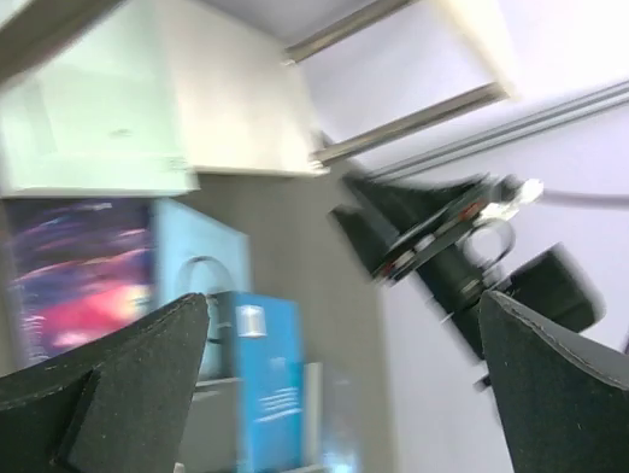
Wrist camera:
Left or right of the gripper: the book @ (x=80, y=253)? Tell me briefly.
Easy: left.
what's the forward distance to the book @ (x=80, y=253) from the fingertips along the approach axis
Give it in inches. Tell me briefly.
6 inches more.
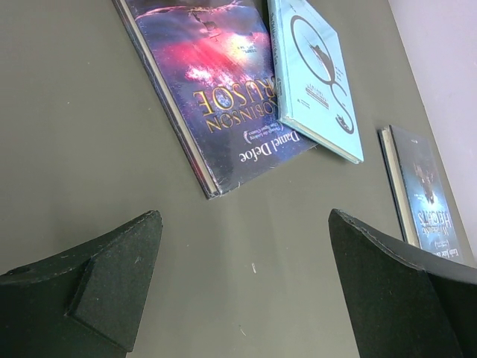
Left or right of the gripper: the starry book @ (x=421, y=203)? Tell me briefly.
Easy: right.
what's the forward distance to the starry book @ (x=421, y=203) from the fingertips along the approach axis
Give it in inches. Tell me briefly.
7 inches more.
